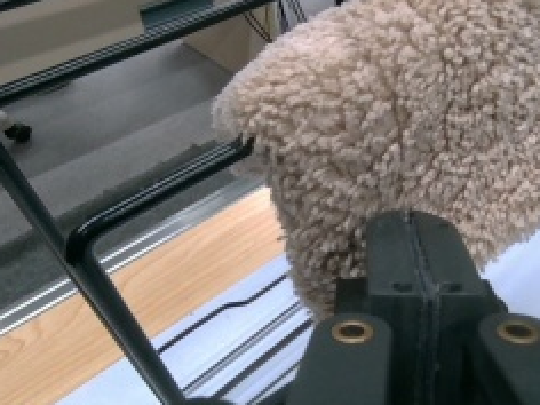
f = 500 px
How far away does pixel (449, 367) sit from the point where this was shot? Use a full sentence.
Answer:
In this image, the depth of pixel (449, 367) is roughly 3 in.
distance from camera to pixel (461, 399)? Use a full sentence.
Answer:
The image puts pixel (461, 399) at a depth of 3 in.
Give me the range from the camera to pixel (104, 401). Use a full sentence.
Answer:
Pixel (104, 401) has a depth from the camera of 14 in.
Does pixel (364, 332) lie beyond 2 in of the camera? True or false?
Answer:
True.
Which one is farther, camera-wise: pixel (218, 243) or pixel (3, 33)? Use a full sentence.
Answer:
In terms of distance to the camera, between pixel (218, 243) and pixel (3, 33) the larger belongs to pixel (3, 33).
